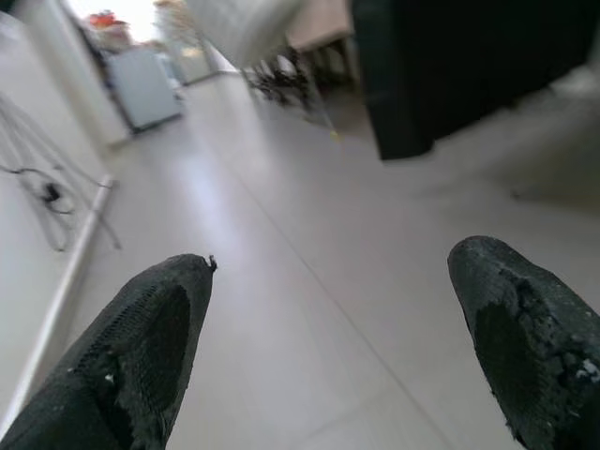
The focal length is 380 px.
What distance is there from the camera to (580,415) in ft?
0.197

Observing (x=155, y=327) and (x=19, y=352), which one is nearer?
(x=155, y=327)

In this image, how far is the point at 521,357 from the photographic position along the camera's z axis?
6.8 centimetres

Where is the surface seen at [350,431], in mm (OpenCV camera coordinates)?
(87, 366, 656)

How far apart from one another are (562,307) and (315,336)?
82.4 cm

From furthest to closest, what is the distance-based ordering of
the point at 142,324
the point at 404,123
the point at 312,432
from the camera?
the point at 404,123, the point at 312,432, the point at 142,324

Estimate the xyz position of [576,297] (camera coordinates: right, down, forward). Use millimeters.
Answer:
(49, 14, 67)

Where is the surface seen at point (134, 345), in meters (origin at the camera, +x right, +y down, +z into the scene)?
(-0.028, 0.021, 0.064)

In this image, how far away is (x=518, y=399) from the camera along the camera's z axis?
0.230 ft

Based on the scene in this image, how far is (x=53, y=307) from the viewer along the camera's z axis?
104.5 cm

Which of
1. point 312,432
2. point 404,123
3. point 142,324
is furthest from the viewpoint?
point 404,123

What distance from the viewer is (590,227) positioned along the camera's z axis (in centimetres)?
88.7

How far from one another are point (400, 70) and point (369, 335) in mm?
615

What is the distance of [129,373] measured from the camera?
0.206 feet

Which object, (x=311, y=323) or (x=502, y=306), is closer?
(x=502, y=306)

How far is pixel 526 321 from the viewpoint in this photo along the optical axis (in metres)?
0.067

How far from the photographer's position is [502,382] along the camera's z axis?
0.074 m

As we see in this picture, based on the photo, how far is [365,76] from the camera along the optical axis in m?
0.949

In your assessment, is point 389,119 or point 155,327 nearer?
point 155,327

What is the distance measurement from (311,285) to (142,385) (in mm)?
932

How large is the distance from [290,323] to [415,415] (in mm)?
346

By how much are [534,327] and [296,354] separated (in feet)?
2.659

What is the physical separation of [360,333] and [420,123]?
54.1 cm
